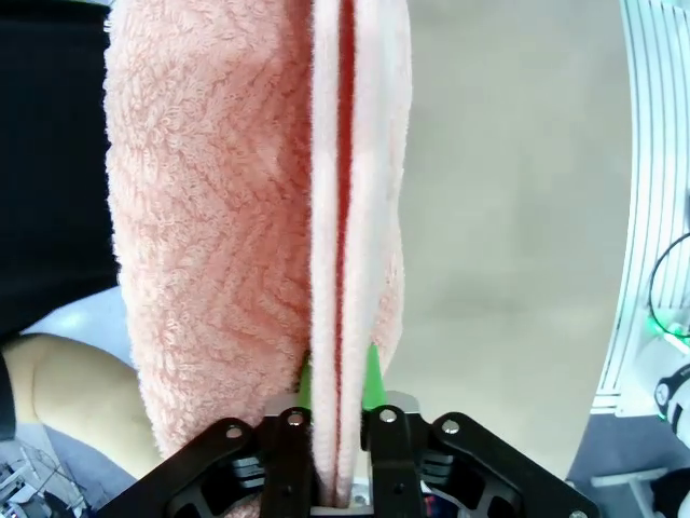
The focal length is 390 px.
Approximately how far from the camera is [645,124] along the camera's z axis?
50.8 cm

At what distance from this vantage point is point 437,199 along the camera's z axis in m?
0.501

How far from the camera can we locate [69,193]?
1.115 feet

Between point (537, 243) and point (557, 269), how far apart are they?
0.159ft

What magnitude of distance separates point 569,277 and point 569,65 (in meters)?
0.292

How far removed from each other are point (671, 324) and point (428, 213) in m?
0.555

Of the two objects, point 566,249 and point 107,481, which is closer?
point 566,249

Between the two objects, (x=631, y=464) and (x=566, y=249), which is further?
(x=631, y=464)

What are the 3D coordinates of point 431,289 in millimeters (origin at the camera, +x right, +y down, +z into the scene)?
(122, 34, 532)

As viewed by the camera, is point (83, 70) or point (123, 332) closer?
point (83, 70)

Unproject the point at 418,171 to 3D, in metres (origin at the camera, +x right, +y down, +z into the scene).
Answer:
(0.099, -0.124, 0.497)

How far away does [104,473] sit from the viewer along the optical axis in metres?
2.301

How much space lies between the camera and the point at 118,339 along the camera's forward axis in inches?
76.38

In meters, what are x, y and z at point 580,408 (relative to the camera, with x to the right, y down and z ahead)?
(0.382, 0.230, 0.521)

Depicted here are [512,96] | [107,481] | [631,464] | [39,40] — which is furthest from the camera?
[107,481]

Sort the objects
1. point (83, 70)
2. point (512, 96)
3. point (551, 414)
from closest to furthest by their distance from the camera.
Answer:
point (83, 70), point (512, 96), point (551, 414)

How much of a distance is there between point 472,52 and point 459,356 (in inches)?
16.72

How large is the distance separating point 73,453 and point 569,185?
351.9 cm

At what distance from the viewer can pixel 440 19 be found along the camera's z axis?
43.7 centimetres

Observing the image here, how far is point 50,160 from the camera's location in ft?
1.006

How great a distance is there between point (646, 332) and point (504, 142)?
0.492 m

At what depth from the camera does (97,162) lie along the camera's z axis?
366mm

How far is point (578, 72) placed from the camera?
0.410 metres
